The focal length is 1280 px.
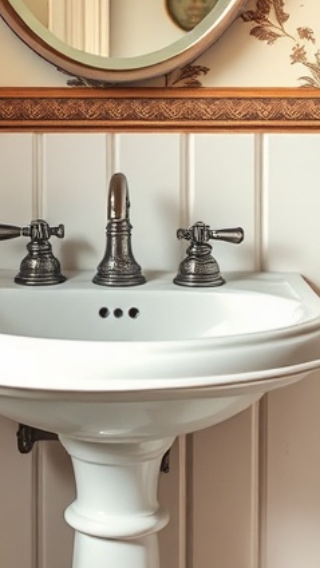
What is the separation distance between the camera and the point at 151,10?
6.51ft

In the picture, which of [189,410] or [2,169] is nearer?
[189,410]

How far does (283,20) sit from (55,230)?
49 centimetres

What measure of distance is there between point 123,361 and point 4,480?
668 millimetres

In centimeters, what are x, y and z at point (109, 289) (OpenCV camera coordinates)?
(-8, 1, 192)

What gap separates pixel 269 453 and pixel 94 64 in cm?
69

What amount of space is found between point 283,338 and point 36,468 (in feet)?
2.18

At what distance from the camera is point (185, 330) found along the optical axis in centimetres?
191

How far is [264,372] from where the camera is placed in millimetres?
1562

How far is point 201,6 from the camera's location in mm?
1988

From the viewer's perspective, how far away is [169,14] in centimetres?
199

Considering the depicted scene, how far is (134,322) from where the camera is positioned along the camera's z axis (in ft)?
6.29

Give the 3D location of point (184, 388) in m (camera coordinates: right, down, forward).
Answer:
(0.03, 0.12, 1.52)

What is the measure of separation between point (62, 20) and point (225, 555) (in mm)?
907

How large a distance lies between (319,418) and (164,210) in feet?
1.39

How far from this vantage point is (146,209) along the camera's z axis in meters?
2.05

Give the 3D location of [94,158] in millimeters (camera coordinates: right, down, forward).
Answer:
(-106, -203, 2046)

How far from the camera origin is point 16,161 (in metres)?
2.05

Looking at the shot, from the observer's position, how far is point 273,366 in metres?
1.58

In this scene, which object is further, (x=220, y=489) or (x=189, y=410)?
(x=220, y=489)

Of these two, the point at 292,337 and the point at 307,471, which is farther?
the point at 307,471
